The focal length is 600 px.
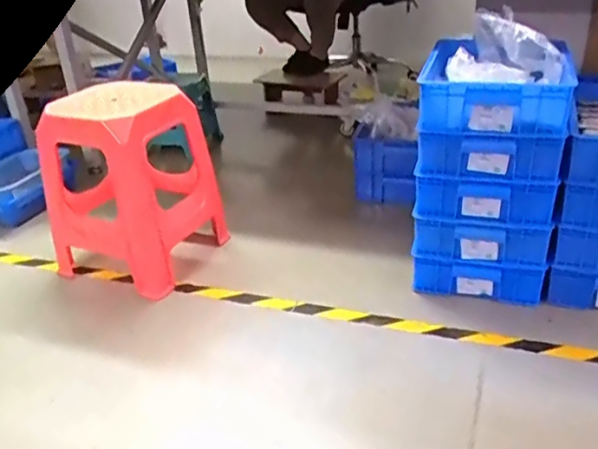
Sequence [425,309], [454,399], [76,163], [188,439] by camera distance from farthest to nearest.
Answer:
[76,163] → [425,309] → [454,399] → [188,439]

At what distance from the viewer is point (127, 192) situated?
1.372 m

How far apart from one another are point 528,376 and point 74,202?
1.079 metres

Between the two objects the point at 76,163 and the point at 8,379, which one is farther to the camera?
the point at 76,163

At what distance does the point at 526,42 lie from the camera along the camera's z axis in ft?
3.734

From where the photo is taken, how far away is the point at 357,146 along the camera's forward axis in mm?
1709

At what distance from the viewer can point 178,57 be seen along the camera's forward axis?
2.564 meters

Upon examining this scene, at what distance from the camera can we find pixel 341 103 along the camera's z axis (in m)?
2.012

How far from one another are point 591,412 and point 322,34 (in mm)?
1564

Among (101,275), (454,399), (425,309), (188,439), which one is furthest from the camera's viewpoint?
(101,275)

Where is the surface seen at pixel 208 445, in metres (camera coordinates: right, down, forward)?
(-0.169, 0.411, 1.116)

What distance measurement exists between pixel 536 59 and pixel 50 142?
1.068 m

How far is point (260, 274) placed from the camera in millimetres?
1552

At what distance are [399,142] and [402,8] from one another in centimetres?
70.6

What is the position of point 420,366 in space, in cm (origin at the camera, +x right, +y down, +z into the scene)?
(25.7, 29.9, 126.5)

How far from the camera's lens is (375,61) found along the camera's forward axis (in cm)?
251.6

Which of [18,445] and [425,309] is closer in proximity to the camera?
[18,445]

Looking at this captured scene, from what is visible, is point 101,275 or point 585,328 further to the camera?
point 101,275

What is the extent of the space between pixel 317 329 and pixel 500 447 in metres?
0.448

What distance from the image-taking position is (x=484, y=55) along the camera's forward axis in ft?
4.026

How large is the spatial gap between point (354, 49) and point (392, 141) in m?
0.966

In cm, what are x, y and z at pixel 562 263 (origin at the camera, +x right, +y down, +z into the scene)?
(56.7, 8.3, 129.0)

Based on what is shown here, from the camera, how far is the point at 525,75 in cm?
119.5
